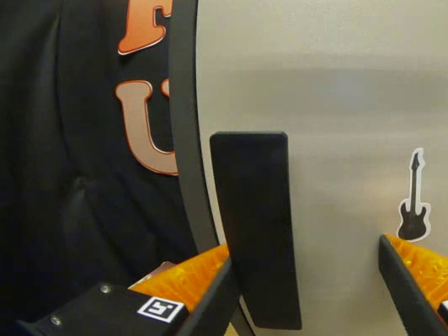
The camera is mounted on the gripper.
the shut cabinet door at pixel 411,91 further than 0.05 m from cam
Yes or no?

Yes.

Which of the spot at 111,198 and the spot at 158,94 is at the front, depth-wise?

spot at 158,94

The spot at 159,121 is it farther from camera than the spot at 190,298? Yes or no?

Yes.

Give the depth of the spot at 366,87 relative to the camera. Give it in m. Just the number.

0.113

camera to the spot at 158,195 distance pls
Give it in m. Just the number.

0.792

